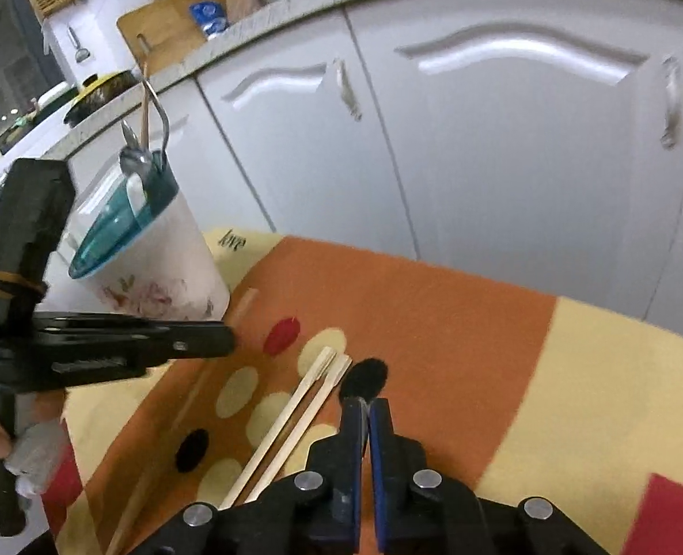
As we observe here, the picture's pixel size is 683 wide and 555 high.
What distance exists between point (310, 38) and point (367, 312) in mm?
465

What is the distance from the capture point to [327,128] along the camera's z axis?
1.968ft

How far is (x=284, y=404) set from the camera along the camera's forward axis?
21.4cm

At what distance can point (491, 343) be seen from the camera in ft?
0.642

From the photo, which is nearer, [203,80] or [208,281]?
[208,281]

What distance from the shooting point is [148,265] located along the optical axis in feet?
0.757

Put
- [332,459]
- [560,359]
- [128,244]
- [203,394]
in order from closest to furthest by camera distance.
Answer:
[332,459]
[560,359]
[128,244]
[203,394]

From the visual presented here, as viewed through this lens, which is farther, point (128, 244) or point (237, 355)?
point (237, 355)

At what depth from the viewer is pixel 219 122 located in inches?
30.57

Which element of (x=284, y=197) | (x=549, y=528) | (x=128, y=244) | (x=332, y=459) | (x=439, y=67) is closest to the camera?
(x=549, y=528)

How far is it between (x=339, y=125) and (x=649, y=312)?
60.1 cm

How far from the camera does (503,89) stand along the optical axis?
363mm

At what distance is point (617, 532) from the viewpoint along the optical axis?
92mm

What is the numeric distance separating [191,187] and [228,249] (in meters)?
0.478

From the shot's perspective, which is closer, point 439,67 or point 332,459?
point 332,459

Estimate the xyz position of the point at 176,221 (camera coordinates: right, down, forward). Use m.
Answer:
(-0.124, -0.044, 0.246)

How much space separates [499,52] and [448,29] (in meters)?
0.068

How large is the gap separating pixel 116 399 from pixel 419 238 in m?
0.563

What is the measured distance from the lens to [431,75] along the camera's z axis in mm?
413

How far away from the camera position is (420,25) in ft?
1.193

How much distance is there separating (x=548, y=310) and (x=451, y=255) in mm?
449

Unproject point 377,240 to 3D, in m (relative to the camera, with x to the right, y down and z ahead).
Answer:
(0.075, -0.079, 0.747)

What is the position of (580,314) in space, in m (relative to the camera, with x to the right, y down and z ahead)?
(0.149, 0.019, 0.185)
